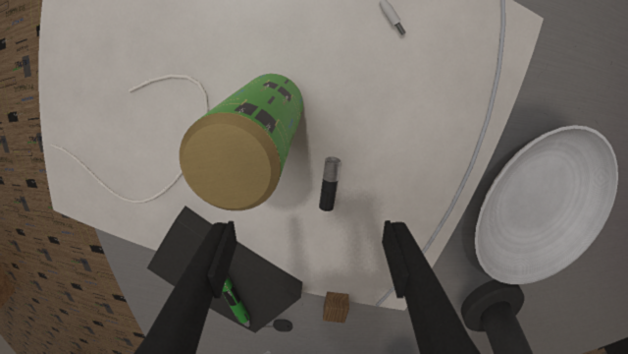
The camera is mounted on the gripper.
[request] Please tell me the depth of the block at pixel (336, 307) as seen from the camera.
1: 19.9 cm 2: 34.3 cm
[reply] 2
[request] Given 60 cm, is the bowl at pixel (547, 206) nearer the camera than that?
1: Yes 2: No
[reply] 1
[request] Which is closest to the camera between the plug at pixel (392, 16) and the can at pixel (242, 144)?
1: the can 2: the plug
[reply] 1
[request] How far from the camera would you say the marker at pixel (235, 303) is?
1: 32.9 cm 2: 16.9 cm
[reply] 1
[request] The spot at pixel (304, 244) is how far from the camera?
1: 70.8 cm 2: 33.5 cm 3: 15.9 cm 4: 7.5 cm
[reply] 2
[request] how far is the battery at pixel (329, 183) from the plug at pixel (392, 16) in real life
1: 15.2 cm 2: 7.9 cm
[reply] 1
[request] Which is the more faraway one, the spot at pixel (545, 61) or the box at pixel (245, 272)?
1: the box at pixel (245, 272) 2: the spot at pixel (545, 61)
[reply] 1
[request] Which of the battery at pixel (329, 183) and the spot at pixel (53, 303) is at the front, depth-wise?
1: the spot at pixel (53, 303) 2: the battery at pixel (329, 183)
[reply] 2
